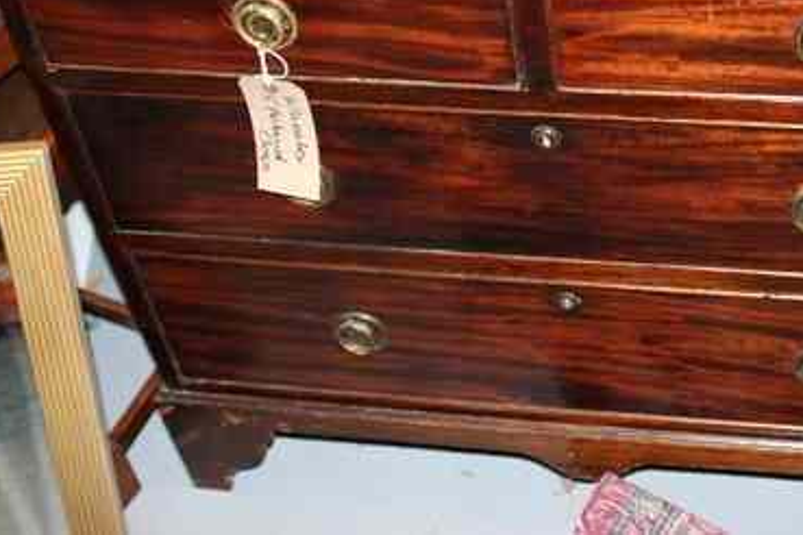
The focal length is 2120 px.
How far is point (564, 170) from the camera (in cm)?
178.7
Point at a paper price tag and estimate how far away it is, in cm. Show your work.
Pixel: (283, 138)
Endpoints: (264, 77), (301, 198)
Size in pixels = sqrt((301 - 264)**2 + (198 - 77)**2) = 127 px
Real size ~ 10.7 cm
Distance from the camera = focal length * real size / size in pixels = 2120 * 10.7 / 127 = 178.6 cm
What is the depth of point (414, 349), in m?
1.964
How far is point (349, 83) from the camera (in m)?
1.746
